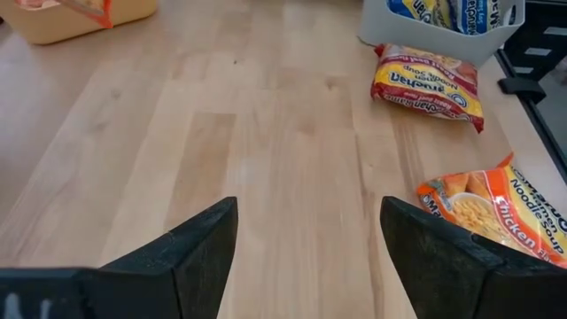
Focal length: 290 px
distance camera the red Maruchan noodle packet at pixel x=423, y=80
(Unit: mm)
Estimated at 336 mm.

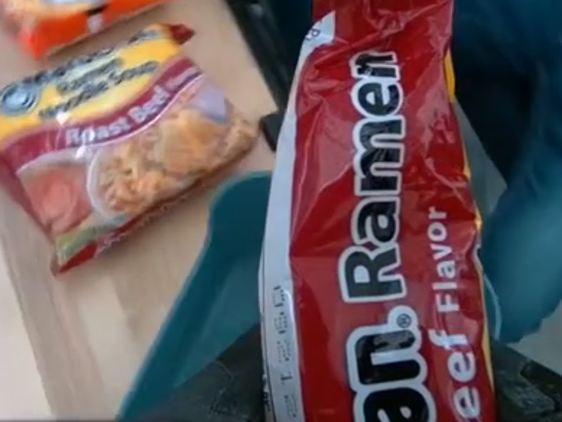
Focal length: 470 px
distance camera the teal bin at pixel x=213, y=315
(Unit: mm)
Estimated at 262 mm.

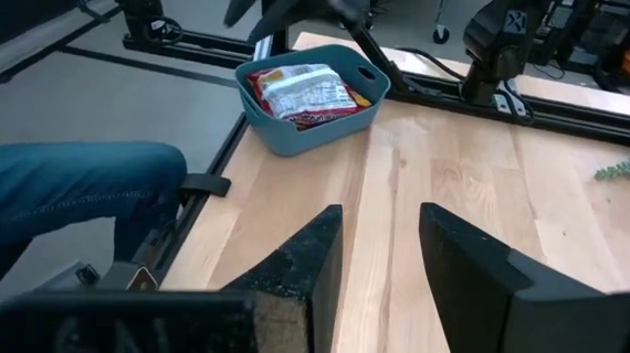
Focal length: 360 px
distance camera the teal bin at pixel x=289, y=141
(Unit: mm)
Estimated at 475 mm.

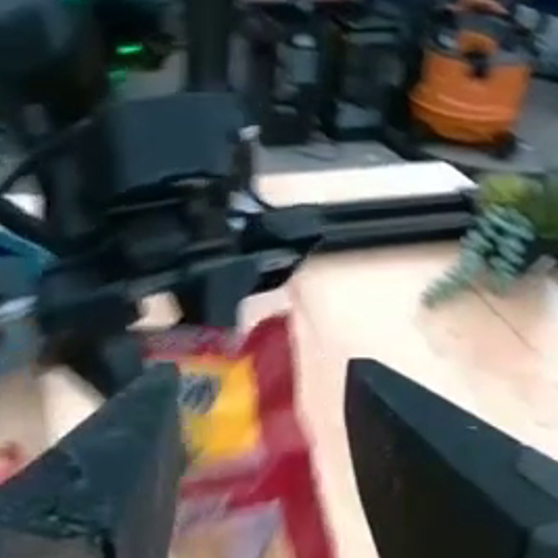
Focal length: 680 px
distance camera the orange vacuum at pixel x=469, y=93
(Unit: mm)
Estimated at 2895 mm.

